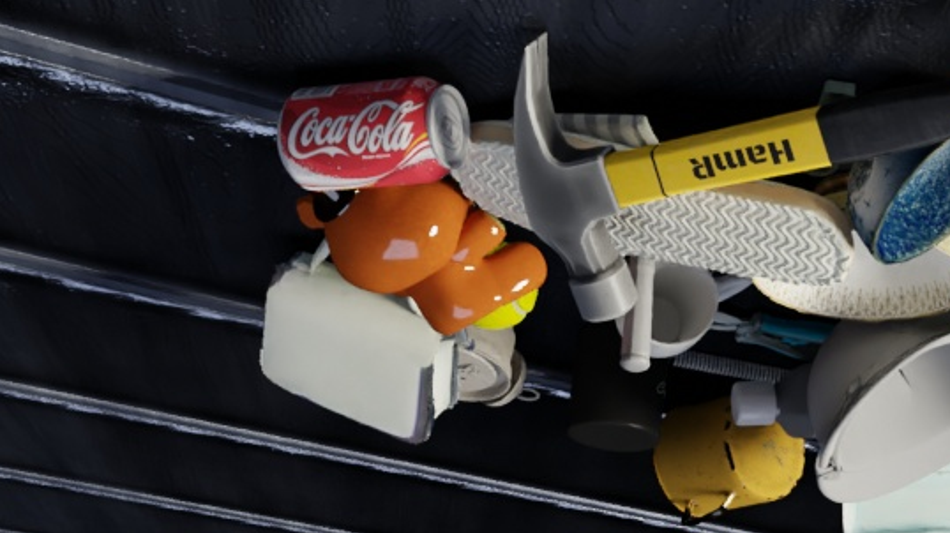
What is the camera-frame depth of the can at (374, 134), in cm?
98.5
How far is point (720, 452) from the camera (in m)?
1.353
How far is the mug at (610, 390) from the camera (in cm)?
136.0
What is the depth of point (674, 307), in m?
1.169
